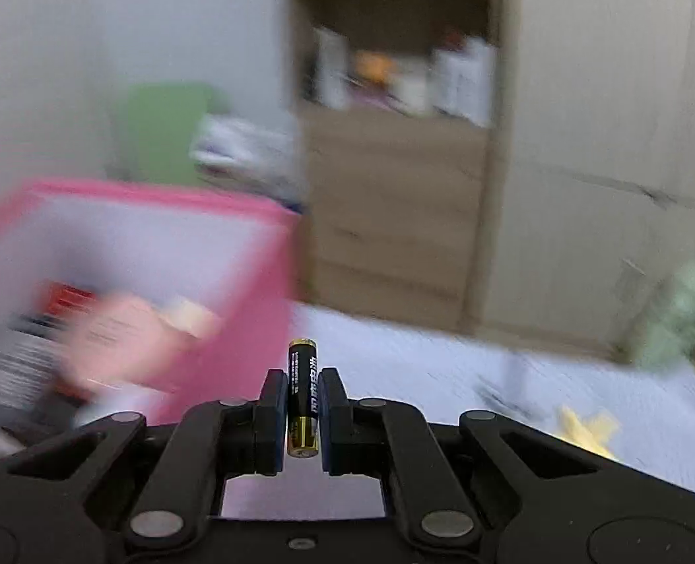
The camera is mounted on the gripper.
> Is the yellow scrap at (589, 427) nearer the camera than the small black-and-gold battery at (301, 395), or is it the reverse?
small black-and-gold battery
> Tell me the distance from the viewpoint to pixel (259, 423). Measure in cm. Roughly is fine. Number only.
10
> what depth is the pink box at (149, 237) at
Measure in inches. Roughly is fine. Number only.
12
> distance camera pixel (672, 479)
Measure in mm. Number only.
233
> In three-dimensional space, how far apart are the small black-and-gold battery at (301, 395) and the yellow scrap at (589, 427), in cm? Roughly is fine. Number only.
22
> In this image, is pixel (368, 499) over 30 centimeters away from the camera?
nope
